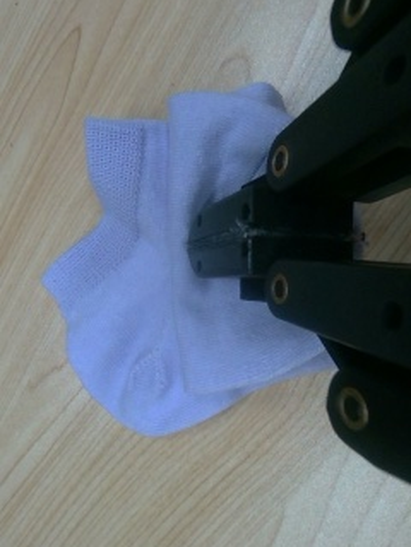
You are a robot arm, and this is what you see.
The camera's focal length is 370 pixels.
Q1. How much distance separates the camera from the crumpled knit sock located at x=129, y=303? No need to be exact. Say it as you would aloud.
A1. one hundred eight millimetres

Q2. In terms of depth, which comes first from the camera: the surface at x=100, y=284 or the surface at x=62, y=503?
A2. the surface at x=100, y=284

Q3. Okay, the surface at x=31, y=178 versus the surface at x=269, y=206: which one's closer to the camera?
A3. the surface at x=269, y=206

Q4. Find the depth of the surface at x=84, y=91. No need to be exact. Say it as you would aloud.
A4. one hundred thirty-eight millimetres

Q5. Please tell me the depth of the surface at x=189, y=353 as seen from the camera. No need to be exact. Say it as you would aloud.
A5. ninety-seven millimetres

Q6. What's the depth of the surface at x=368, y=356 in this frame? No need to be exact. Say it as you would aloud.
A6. sixty-one millimetres

